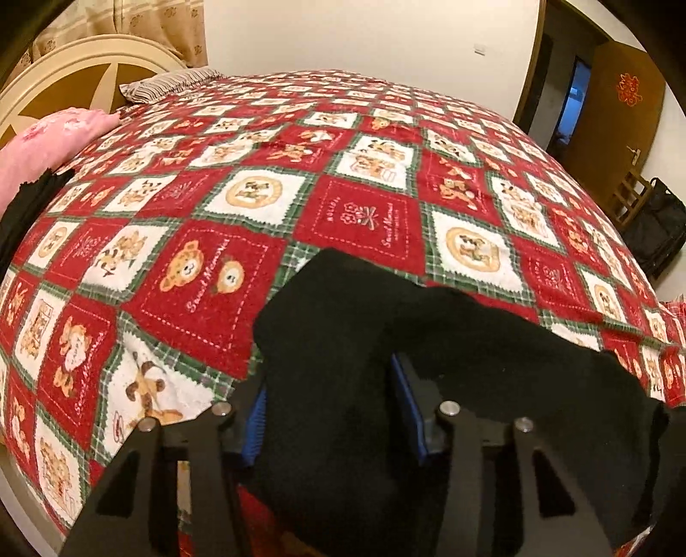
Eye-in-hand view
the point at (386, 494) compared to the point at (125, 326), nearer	the point at (386, 494)
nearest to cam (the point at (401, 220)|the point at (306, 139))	the point at (401, 220)
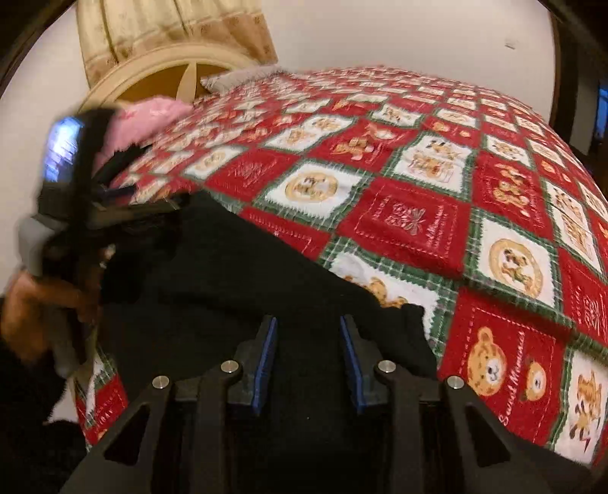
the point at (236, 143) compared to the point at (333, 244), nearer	the point at (333, 244)
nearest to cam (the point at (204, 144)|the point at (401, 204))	the point at (401, 204)
